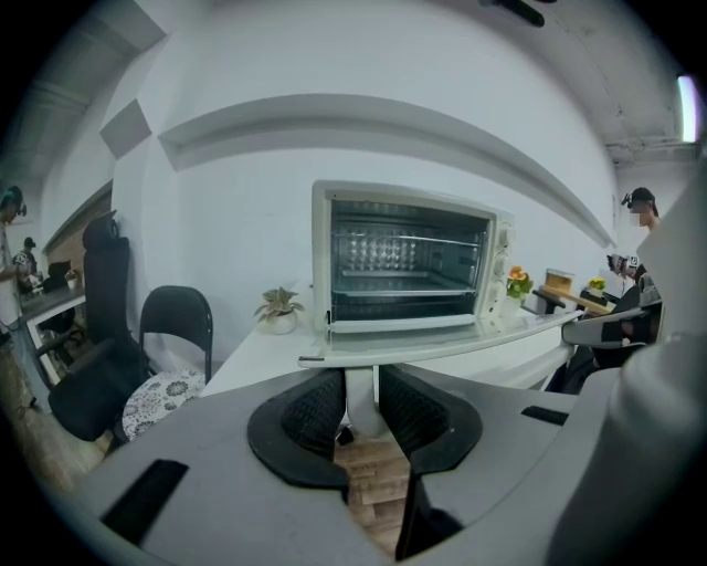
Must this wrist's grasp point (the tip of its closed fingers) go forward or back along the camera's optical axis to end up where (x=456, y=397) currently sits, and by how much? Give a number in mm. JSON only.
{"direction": "back", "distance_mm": 50}

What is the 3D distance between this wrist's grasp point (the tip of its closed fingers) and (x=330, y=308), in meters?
0.182

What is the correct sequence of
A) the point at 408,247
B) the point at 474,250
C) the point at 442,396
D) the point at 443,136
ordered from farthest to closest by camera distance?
1. the point at 443,136
2. the point at 408,247
3. the point at 474,250
4. the point at 442,396

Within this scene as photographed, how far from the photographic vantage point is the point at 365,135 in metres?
0.591

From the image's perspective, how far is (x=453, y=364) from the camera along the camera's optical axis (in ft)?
0.774

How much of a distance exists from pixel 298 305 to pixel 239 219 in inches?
23.59

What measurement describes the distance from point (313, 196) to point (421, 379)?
0.251 meters

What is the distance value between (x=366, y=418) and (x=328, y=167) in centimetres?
77.8

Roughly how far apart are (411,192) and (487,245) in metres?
0.201

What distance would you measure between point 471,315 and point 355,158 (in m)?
0.713

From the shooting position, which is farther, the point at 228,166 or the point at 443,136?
the point at 443,136

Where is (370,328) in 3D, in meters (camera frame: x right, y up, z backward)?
(0.025, -0.087, -0.295)

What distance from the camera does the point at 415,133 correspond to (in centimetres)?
60.3

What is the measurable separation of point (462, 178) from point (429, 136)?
262 mm

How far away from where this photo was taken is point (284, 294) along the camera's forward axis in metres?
0.308

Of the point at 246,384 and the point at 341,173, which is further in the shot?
the point at 341,173

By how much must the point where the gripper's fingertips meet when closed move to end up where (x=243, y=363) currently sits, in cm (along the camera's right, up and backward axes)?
(-18.3, -7.4, -10.4)

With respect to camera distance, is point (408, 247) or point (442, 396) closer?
point (442, 396)

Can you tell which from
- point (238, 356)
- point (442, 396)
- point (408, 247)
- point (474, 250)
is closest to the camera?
point (442, 396)

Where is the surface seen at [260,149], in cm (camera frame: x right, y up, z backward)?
(-42.1, 57.4, -55.5)

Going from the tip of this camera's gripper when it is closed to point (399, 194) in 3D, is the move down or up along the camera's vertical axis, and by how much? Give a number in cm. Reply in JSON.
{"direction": "up", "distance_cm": 18.8}

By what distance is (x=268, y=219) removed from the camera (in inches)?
25.01

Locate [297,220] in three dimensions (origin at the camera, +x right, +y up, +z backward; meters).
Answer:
(-0.246, 0.253, -0.651)

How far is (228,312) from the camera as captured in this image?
0.705 meters

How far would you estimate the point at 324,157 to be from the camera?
1.967ft

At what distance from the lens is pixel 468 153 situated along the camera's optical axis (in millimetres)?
643

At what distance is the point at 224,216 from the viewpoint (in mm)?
604
